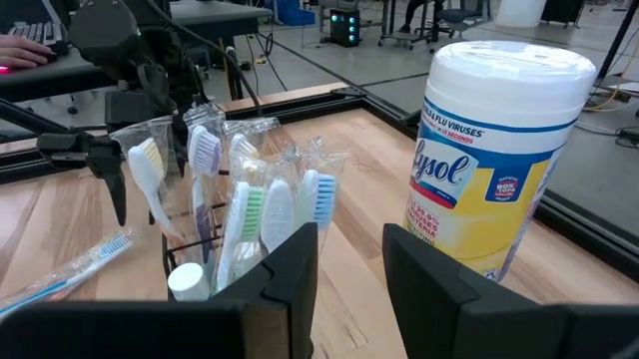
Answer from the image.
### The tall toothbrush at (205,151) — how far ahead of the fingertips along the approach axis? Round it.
roughly 0.09 m

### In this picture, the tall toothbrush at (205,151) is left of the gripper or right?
left

